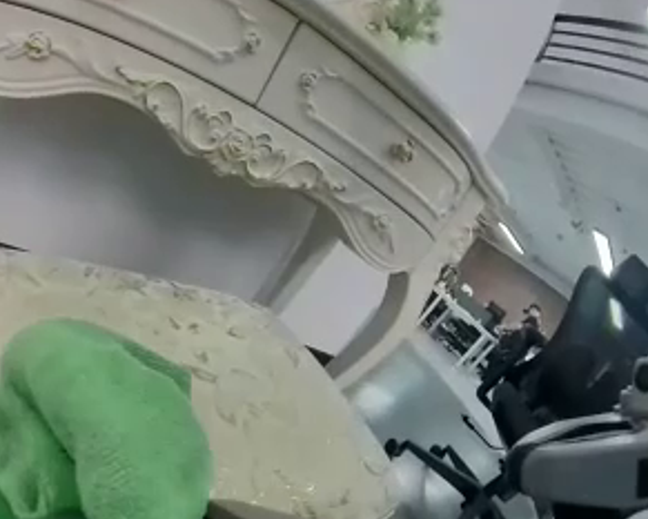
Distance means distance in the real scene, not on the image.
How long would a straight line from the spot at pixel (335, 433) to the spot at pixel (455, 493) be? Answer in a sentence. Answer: The spot at pixel (335, 433) and the spot at pixel (455, 493) are 1.404 metres apart.
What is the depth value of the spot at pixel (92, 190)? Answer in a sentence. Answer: The estimated depth of the spot at pixel (92, 190) from the camera is 0.697 metres.
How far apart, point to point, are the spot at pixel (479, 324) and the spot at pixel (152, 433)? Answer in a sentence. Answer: The straight-line distance between the spot at pixel (479, 324) and the spot at pixel (152, 433) is 6.753 metres.
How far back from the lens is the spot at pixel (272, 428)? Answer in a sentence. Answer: The distance from the camera to the spot at pixel (272, 428) is 0.197 metres.
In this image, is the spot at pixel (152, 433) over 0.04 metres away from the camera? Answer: Yep
